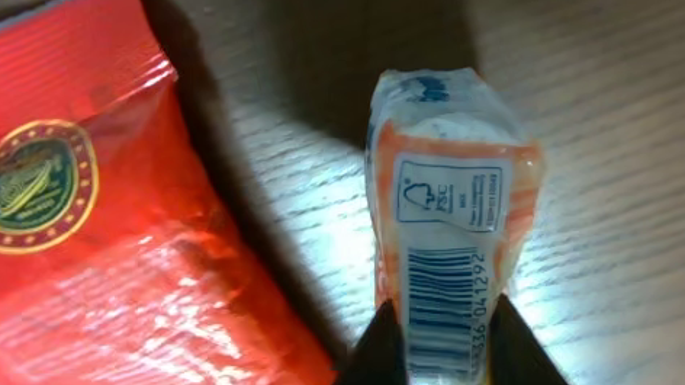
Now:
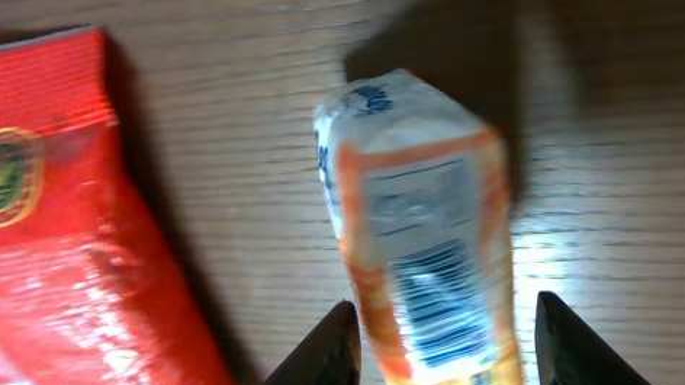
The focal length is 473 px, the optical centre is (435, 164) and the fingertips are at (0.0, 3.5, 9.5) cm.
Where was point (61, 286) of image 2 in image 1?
[149, 305]
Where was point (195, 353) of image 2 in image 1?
[313, 365]
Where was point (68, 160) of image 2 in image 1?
[128, 136]
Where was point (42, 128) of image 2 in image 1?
[81, 110]
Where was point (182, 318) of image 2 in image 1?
[288, 320]
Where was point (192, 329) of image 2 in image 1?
[299, 332]
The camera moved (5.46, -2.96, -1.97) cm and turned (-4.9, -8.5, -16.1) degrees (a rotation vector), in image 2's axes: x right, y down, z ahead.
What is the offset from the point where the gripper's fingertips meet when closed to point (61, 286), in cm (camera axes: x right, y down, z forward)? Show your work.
Same point in image 1: (149, 305)
Lens distortion: small
With the camera's turn undone = (149, 305) rotated by (4.9, 8.5, 16.1) degrees = (221, 186)
Shift in x = 221 - 61 = 160 px
Pixels from centre = 221 - 435 = -214 px
Depth = (focal length * move right - pixels from centre * move ahead) / shift = (473 * 5.46 - (-214) * (-1.97)) / 160 = (2582.58 - 421.58) / 160 = 2161 / 160 = 13.5 cm
Right of the camera = (x - centre x) * depth / focal length = (61 - 435) * 13.5 / 473 = -10.7 cm
Down from the camera = (y - centre y) * depth / focal length = (286 - 164) * 13.5 / 473 = 3.5 cm
From the fingertips = (right, down, depth) - fingertips = (-10.7, 3.5, 13.5) - (0.0, 3.5, 9.5) = (-10.7, 0.0, 4.0) cm
If I closed now, would that point be between the fingertips? no
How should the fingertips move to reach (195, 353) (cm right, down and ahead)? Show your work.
Same point in image 1: (313, 365)
Lens distortion: small
With the camera's turn undone = (313, 365) rotated by (4.9, 8.5, 16.1) degrees = (345, 284)
Shift in x = 345 - 195 = 150 px
Pixels from centre = 345 - 435 = -90 px
Depth = (focal length * move right - pixels from centre * move ahead) / shift = (473 * 5.46 - (-90) * (-1.97)) / 150 = (2582.58 - 177.3) / 150 = 2405.28 / 150 = 16.0 cm
Right of the camera = (x - centre x) * depth / focal length = (195 - 435) * 16.0 / 473 = -8.1 cm
Down from the camera = (y - centre y) * depth / focal length = (353 - 164) * 16.0 / 473 = 6.4 cm
From the fingertips = (right, down, depth) - fingertips = (-8.1, 6.4, 16.0) - (0.0, 3.5, 9.5) = (-8.1, 2.9, 6.5) cm
If I closed now, would that point be between the fingertips? no
